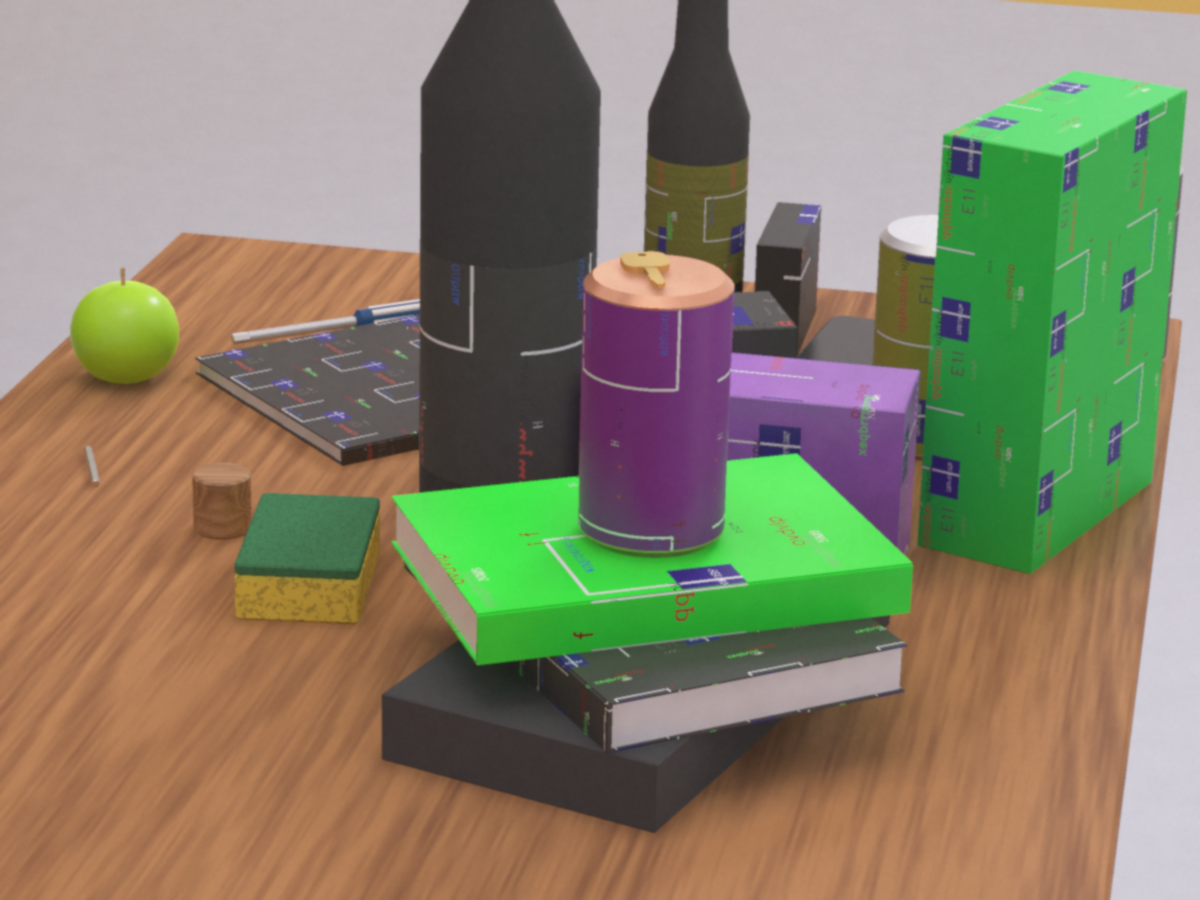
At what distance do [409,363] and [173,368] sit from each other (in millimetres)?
137

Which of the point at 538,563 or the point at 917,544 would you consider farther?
the point at 917,544

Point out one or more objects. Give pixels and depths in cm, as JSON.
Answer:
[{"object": "key", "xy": [647, 265], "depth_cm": 144.4}]

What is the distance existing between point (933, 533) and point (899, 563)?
0.22 meters

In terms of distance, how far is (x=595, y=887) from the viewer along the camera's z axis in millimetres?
1343

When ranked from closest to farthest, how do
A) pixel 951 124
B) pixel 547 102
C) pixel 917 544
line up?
1. pixel 547 102
2. pixel 917 544
3. pixel 951 124

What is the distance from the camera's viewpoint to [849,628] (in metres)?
1.45

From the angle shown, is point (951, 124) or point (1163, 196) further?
point (951, 124)

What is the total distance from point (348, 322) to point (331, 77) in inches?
146.95

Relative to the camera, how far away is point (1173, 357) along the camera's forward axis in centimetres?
196.2

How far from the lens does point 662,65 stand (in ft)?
18.91

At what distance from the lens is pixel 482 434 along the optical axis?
64.06 inches

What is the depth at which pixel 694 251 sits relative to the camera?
6.315 ft

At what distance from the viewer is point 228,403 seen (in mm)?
1853

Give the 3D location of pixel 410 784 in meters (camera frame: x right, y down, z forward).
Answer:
(-0.082, 0.144, 1.424)

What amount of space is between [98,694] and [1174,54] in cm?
467.0

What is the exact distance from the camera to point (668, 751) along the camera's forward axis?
4.549ft

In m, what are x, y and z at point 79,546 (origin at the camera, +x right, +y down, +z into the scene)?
(-0.262, 0.049, 1.658)
